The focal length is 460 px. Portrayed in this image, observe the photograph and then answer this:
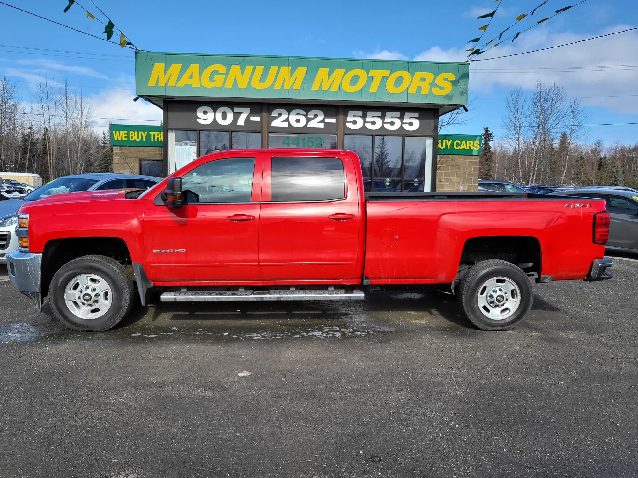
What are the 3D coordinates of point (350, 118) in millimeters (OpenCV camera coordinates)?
(1023, -3891, 14688)

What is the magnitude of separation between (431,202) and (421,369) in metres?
1.83

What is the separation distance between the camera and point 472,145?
688 inches

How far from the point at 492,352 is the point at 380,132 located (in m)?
11.3

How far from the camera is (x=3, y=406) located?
3.35m

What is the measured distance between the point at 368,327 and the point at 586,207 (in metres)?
2.78

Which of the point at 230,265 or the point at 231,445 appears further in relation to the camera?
the point at 230,265

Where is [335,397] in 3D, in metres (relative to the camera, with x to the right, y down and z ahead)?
(0.13, 1.24, 3.54)

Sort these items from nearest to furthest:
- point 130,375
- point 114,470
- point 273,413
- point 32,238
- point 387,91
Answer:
point 114,470 → point 273,413 → point 130,375 → point 32,238 → point 387,91

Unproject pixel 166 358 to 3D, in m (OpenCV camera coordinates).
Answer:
(-1.43, 1.13, 4.29)

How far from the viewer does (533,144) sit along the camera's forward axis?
3984 cm

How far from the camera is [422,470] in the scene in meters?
2.66

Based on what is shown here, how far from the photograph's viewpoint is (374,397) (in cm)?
355

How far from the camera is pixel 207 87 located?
13.6 m

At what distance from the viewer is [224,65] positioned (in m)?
13.6

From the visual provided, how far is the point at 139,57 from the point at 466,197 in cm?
1157

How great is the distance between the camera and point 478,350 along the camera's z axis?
181 inches

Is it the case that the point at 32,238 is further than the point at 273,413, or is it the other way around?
the point at 32,238

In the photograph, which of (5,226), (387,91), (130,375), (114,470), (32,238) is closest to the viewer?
(114,470)

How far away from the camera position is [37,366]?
4086mm

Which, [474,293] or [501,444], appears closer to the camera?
[501,444]

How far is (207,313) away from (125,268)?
112 centimetres

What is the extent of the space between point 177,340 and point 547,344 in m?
3.92
